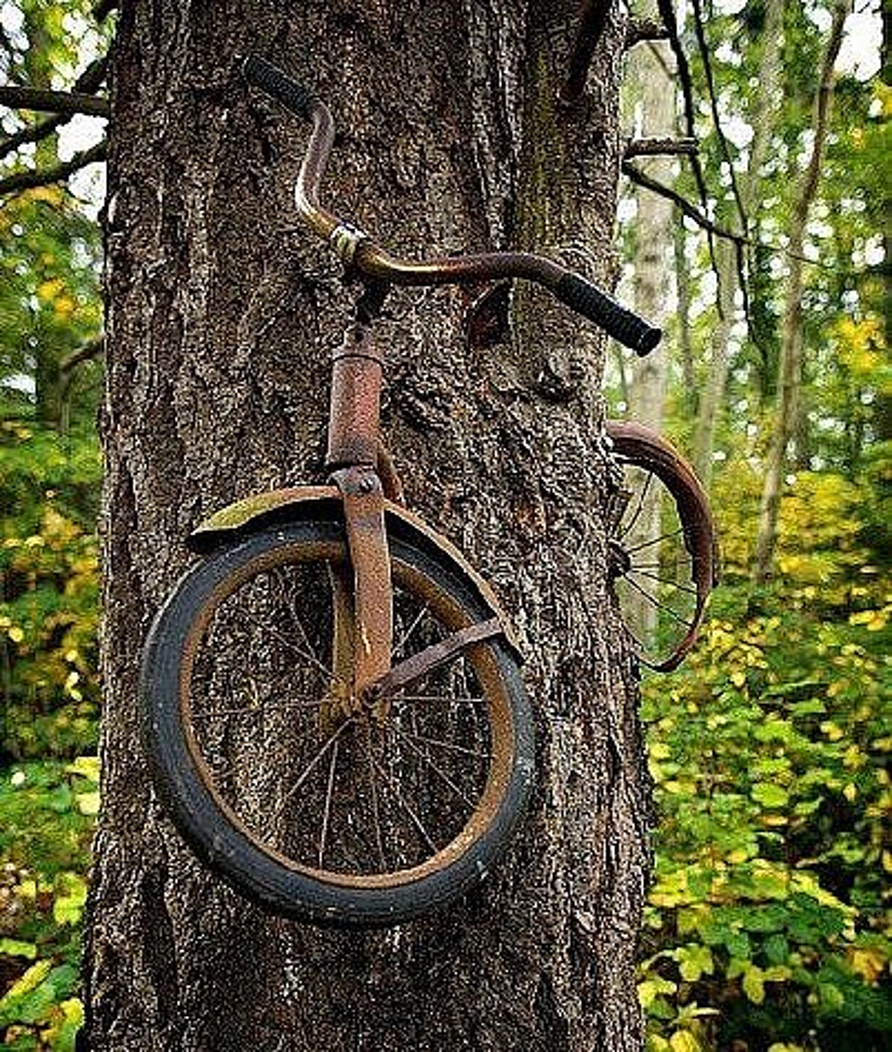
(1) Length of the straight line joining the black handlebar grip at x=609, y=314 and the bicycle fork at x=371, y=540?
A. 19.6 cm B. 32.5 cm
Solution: B
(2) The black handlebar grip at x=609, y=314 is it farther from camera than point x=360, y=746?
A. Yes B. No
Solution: B
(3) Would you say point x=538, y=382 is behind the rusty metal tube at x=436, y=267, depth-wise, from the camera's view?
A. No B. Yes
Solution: B
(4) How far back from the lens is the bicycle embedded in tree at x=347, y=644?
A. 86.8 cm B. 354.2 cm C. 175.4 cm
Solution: C
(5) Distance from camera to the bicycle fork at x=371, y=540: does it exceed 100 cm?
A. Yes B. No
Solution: A
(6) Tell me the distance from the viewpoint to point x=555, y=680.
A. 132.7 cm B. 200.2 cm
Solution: B
